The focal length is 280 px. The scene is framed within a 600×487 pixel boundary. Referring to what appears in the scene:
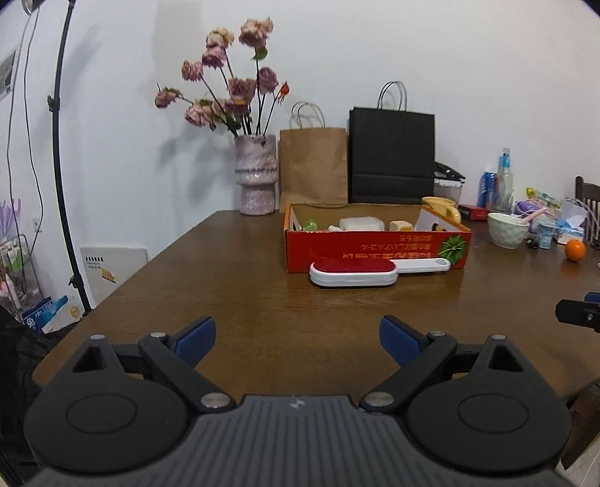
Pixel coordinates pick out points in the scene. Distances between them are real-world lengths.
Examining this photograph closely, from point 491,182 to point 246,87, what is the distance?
842mm

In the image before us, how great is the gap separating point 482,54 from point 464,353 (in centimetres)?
114.1

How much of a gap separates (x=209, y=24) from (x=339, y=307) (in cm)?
101.6

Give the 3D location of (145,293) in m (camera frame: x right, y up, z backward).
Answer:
(-0.238, -0.068, -0.384)

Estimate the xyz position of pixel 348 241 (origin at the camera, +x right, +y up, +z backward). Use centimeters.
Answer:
(7.7, 1.3, -42.9)

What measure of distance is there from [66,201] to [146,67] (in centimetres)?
72.8

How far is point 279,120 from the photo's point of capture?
836 millimetres

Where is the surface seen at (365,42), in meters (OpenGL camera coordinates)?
(0.219, 0.683, -0.720)

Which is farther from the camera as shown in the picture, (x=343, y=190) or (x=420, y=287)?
(x=343, y=190)

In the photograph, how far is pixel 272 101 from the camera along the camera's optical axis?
81.6 centimetres

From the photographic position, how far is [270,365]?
0.849 ft

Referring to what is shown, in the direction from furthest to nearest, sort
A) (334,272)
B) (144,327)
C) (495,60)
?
(495,60) → (334,272) → (144,327)

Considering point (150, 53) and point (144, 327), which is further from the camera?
point (150, 53)

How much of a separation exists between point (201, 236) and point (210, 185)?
35.4 centimetres

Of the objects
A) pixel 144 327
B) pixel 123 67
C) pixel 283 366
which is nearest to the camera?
pixel 283 366

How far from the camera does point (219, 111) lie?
0.717 m

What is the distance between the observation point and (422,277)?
0.425 metres

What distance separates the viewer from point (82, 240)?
1038 mm

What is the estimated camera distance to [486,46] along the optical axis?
656 mm

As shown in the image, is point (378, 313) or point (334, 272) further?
point (334, 272)

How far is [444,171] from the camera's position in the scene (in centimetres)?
75.2

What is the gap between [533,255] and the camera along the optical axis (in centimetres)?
50.9

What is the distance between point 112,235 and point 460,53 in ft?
5.107
